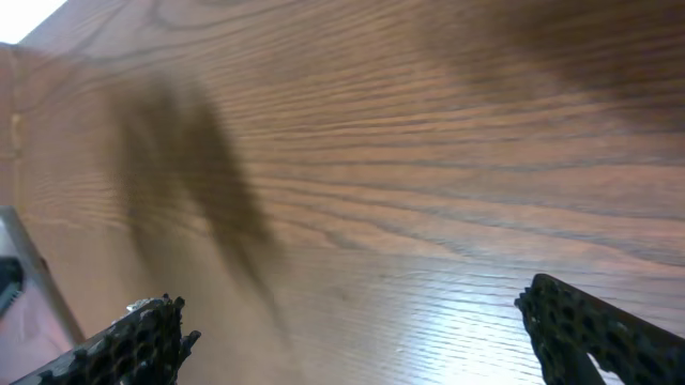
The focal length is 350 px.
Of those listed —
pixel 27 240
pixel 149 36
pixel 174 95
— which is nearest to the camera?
pixel 27 240

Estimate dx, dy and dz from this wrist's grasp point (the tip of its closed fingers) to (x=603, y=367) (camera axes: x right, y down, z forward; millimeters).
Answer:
(51, -1, -29)

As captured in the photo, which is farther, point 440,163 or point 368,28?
point 368,28

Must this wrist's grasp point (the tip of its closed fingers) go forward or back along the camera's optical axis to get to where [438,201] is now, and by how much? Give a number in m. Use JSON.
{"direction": "forward", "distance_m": 0.122}

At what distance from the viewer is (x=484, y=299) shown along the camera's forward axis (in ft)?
0.666

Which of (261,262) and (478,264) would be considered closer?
(478,264)

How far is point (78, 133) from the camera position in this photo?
519 millimetres

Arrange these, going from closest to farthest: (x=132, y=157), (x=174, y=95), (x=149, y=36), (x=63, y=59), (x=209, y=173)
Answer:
1. (x=209, y=173)
2. (x=174, y=95)
3. (x=149, y=36)
4. (x=132, y=157)
5. (x=63, y=59)

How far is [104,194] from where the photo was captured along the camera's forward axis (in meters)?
0.477

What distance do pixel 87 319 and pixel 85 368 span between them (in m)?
0.596

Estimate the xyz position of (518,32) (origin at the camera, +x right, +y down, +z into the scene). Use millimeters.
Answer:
(98, -87, 189)

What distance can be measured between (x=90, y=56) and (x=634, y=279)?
25.08 inches

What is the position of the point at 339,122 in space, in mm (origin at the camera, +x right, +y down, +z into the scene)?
(0, -50, 256)

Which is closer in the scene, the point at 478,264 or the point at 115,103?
the point at 478,264

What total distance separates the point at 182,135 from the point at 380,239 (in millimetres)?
251

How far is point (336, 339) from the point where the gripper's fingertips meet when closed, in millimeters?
187

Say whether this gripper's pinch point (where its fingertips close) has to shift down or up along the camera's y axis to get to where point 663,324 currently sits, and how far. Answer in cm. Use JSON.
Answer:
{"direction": "down", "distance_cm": 2.7}

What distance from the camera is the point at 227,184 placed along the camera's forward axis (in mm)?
330

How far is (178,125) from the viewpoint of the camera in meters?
0.373

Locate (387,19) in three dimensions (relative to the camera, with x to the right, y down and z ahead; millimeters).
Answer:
(33, -115, 232)

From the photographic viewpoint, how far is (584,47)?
173 mm

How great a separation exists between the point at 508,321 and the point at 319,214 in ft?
0.475

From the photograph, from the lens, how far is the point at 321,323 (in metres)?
0.272

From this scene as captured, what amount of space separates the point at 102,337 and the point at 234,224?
0.257 metres

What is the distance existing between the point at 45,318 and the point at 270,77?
228 millimetres

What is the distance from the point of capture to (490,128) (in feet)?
0.651

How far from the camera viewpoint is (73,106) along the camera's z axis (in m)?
0.529
